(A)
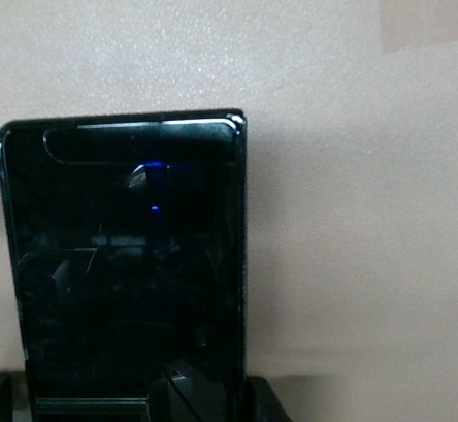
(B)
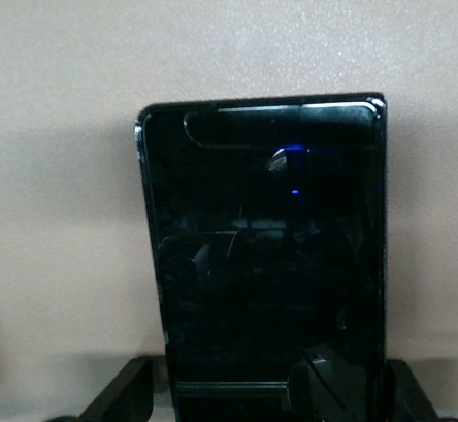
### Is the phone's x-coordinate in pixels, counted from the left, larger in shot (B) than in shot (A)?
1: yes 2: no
1

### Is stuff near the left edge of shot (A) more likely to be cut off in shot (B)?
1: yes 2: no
2

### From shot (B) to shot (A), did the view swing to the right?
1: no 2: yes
2

